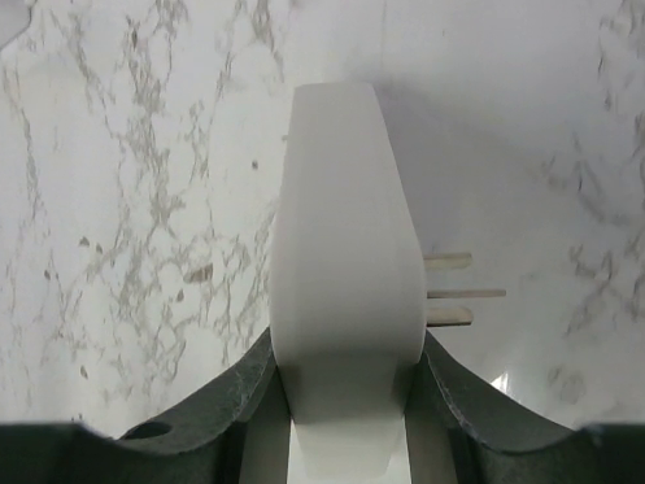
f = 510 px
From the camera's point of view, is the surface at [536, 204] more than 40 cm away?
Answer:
no
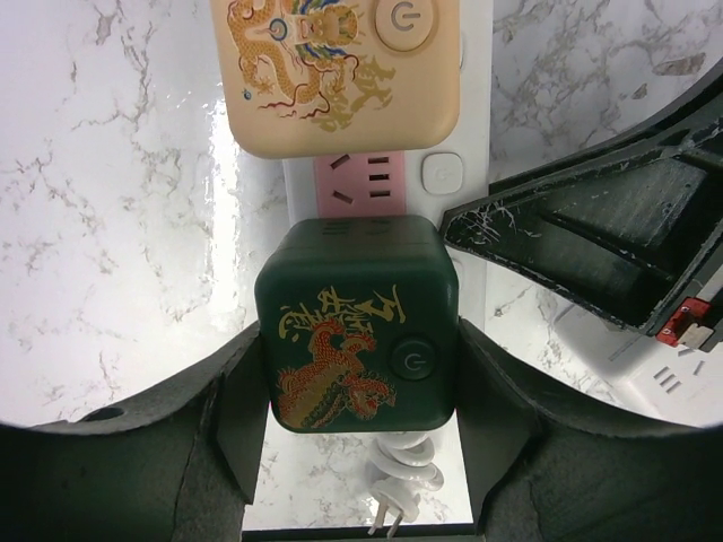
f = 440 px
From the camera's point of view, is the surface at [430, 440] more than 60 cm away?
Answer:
no
